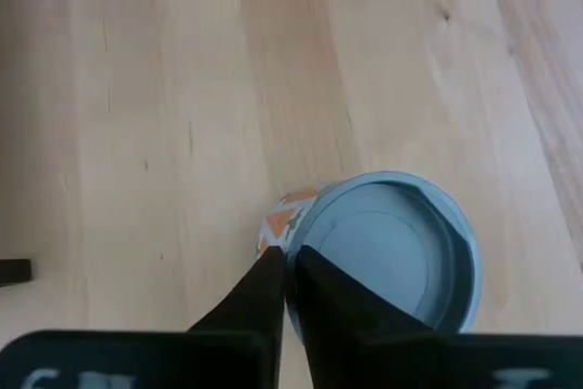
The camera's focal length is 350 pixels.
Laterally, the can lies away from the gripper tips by 35 mm to the right.
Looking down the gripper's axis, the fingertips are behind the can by 18 mm.
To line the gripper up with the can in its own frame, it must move 5 mm up.
